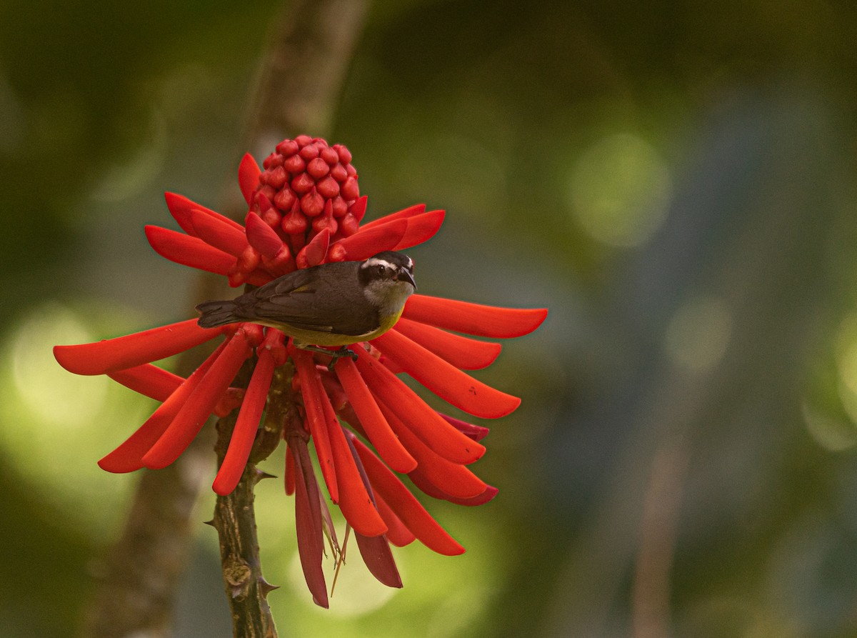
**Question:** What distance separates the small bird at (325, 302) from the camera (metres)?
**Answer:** 0.517 m

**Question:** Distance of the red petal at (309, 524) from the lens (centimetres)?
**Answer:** 53.5 cm

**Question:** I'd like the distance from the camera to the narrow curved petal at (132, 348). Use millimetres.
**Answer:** 538 mm

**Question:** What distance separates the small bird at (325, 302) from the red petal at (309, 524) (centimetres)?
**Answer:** 10.0 cm

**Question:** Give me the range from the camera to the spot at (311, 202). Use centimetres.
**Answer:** 55.2 cm

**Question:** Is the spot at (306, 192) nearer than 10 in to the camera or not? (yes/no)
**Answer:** no

